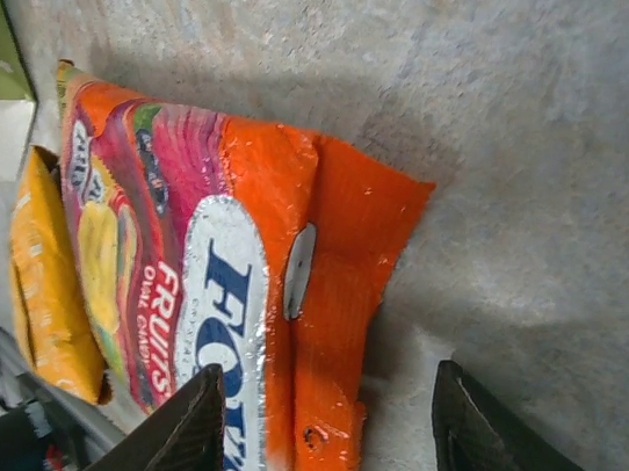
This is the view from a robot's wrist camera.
Depth aside, aligning with the orange-yellow glossy snack packet near (196, 220) needs a move of 3.4 centimeters left and 2.3 centimeters up.
